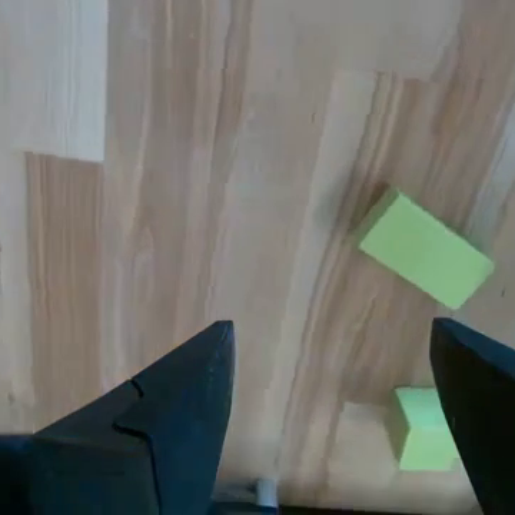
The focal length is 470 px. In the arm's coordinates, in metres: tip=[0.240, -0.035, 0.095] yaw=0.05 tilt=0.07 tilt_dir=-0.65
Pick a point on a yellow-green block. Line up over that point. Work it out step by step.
Yellow-green block: at (409, 242)
Spot straight below the gripper: (305, 203)
Gap right in the picture ≈ 0.045 m
Gap up in the picture ≈ -0.014 m
Picture right, in the arm's axes = (cos(yaw), sin(yaw)) = (cos(0.05), sin(0.05)) = (0.999, 0.050)
Picture up, in the arm's axes = (-sin(yaw), cos(yaw)) = (-0.050, 0.999)
Move = gap right × picture right + gap up × picture up = 0.045 × (0.999, 0.050) + (-0.014) × (-0.050, 0.999) = (0.046, -0.012) m
Goal = tip + move = (0.240, -0.035) + (0.046, -0.012) = (0.286, -0.047) m
Length of the move = √(0.046² + (-0.012)²) = 0.048 m
Lined up to begin with (within 0.02 m)? 0.048 ≥ 0.02, so no
